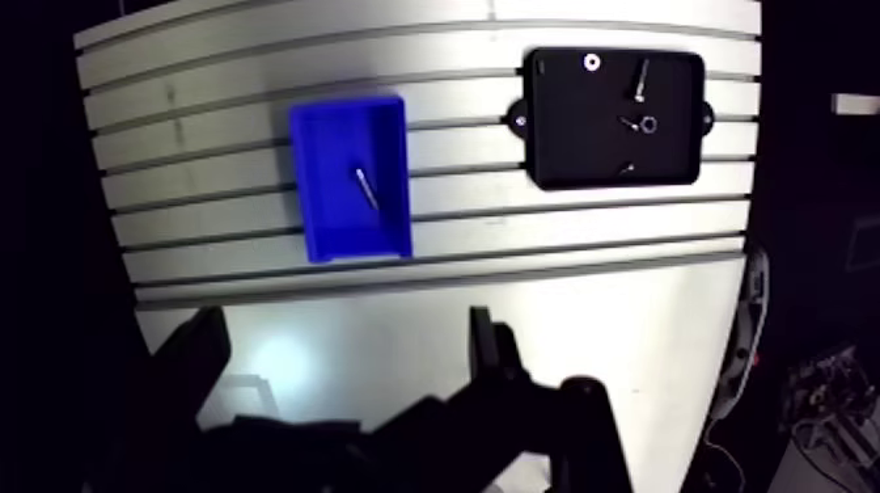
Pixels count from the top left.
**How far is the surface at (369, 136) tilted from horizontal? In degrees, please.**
5

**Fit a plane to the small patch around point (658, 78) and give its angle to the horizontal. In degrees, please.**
1

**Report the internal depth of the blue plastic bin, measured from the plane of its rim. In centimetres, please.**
7.0

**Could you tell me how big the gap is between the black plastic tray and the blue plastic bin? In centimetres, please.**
12.1

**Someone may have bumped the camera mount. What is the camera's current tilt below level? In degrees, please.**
68

